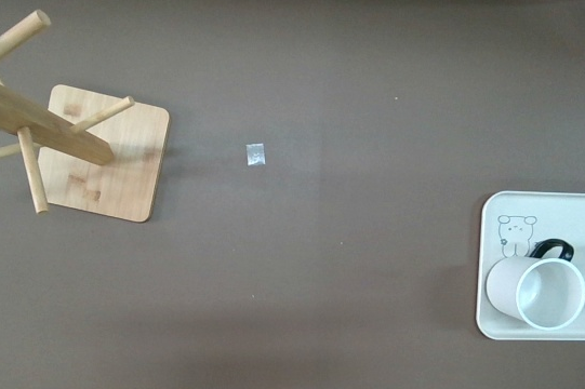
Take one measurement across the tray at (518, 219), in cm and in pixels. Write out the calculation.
Actual size ≈ 22.1 cm
Edge pixels: (548, 192), (548, 339)
Size in the image = 339 - 192 = 147 px
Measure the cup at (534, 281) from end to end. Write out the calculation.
Actual size ≈ 10.3 cm
Edge pixels: (522, 256), (556, 328)
Size in the image = √((556 - 522)² + (328 - 256)²) = 80 px
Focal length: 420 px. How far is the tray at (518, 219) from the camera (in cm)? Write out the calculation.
Distance = focal length × actual size / size in the image = 420 × 22.1 / 147 = 63.1 cm
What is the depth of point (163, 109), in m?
0.57
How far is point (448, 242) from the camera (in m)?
0.61
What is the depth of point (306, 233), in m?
0.60
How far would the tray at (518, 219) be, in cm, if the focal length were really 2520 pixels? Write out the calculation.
Distance = focal length × actual size / size in the image = 2520 × 22.1 / 147 = 378.9 cm
